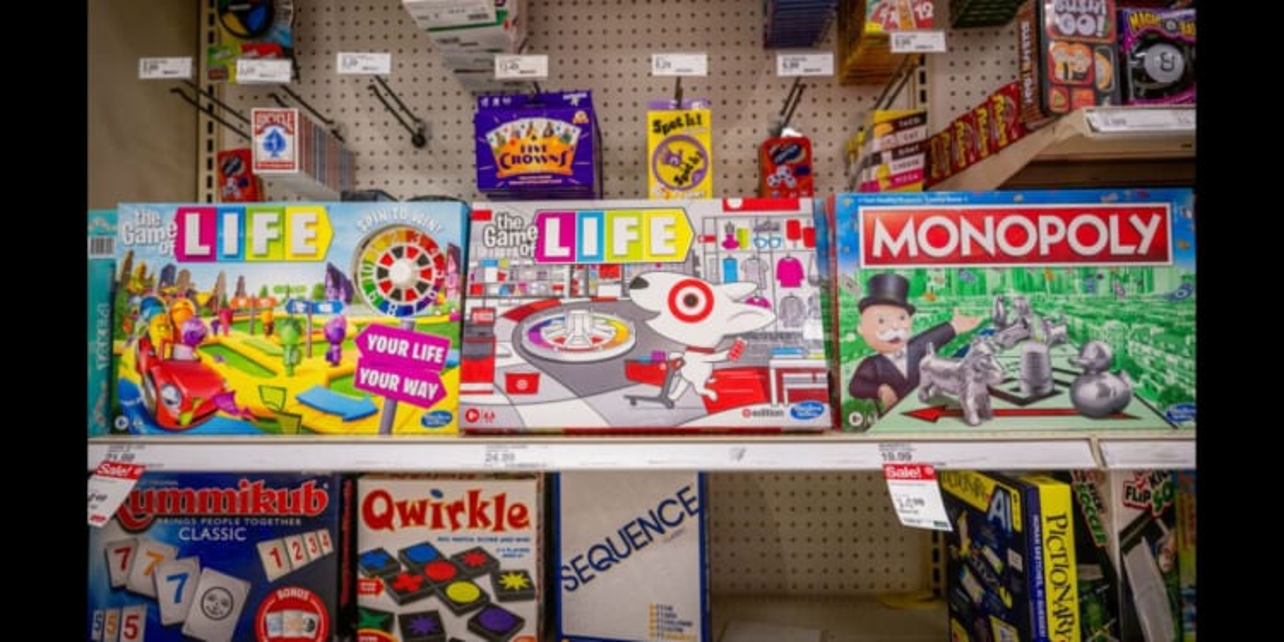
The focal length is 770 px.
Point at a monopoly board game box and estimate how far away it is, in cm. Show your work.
Pixel: (1016, 310)
Edge pixels: (838, 310), (1194, 310)
Apparent size = 1194 - 838 = 356 px
Actual size ≈ 40.0 cm
Depth = focal length * actual size / apparent size = 770 * 40.0 / 356 = 86.5 cm
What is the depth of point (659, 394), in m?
0.851
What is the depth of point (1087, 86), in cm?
81.8
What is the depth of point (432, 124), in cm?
119.1
